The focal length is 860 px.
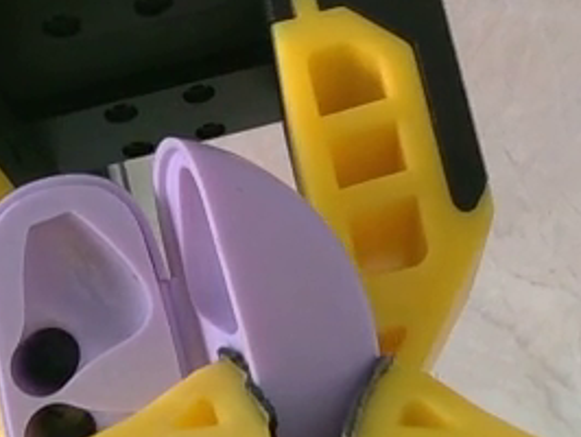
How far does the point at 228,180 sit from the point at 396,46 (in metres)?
0.043

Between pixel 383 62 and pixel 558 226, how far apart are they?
1.196 feet

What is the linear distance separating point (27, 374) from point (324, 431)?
3.8 centimetres

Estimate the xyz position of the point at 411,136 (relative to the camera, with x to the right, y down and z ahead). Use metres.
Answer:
(0.017, -0.012, 0.121)

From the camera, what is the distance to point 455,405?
0.083 meters

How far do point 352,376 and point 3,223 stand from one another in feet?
0.142

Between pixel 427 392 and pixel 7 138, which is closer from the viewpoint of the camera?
pixel 427 392

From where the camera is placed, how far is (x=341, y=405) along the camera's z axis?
86mm

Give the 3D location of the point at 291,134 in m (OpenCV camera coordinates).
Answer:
(0.000, -0.012, 0.122)

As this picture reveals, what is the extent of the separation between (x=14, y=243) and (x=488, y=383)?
381mm

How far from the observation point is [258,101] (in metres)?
0.169

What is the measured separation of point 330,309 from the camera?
3.54 inches

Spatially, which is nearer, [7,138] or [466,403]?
[466,403]

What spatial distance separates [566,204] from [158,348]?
39.6cm

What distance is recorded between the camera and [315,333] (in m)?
0.089

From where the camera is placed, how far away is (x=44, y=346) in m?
0.104

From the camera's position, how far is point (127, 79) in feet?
0.516

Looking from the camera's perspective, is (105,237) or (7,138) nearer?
(105,237)

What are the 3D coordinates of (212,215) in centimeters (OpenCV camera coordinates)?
(-0.8, -0.1, 9.0)

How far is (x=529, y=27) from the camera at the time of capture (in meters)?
0.522

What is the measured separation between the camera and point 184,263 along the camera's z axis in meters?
0.104
